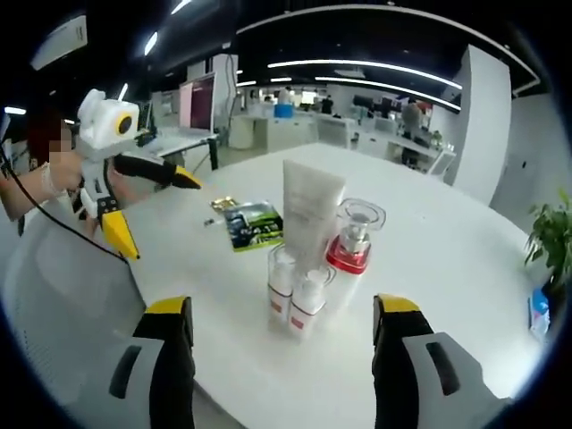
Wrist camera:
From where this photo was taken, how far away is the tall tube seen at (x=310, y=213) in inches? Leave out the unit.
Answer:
6.3
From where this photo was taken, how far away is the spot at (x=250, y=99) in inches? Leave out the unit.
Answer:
161.8
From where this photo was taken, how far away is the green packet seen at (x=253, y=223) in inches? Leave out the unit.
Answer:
15.7
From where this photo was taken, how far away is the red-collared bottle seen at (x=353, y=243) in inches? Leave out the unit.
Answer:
5.6
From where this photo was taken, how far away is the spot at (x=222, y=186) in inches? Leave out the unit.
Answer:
22.2
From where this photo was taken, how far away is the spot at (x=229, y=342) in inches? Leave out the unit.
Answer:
7.5
